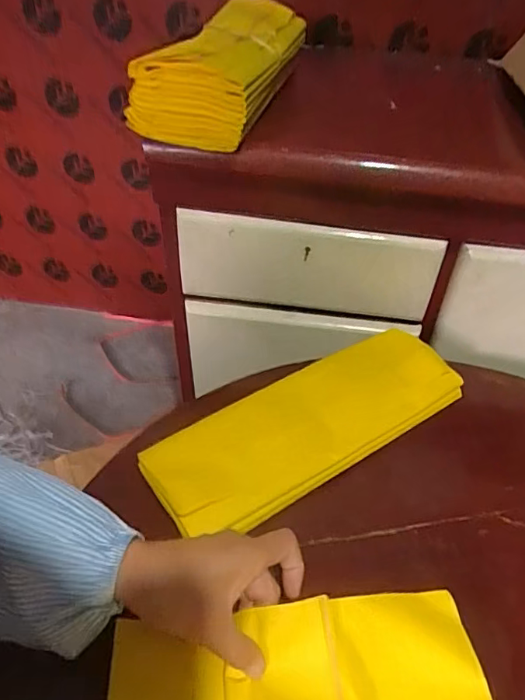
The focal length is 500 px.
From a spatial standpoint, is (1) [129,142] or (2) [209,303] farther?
(1) [129,142]

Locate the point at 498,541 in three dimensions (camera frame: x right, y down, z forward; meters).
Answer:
(0.223, 0.181, 0.462)

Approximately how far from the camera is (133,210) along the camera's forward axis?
1208mm

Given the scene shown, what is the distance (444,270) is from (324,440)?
0.29 metres

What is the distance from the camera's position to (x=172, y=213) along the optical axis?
2.086 feet

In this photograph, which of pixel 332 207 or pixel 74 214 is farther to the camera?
pixel 74 214

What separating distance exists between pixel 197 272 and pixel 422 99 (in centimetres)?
65.6

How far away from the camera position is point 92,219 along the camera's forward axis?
1.26 metres

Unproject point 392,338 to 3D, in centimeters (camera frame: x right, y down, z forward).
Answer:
(16.2, -1.4, 62.3)

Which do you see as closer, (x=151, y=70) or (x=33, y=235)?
(x=151, y=70)

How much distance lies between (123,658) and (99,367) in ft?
3.37

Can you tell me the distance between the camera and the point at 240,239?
2.114 feet

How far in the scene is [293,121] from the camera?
3.637 ft

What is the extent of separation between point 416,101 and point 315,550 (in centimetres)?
93.2

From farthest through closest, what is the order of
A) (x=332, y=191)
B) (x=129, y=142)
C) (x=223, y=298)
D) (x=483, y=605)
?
1. (x=129, y=142)
2. (x=223, y=298)
3. (x=332, y=191)
4. (x=483, y=605)

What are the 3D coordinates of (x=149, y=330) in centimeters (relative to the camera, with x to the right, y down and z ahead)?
(-32.3, -5.5, 145.8)

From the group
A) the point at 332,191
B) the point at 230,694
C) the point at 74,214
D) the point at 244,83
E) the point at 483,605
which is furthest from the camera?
the point at 74,214

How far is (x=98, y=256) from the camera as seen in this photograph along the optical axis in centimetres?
133.4

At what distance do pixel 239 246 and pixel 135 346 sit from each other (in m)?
0.74

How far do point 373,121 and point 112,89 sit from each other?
1.734 feet

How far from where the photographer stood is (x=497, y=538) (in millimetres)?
465

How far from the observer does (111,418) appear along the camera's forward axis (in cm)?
119.0

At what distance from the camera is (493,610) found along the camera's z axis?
0.42m
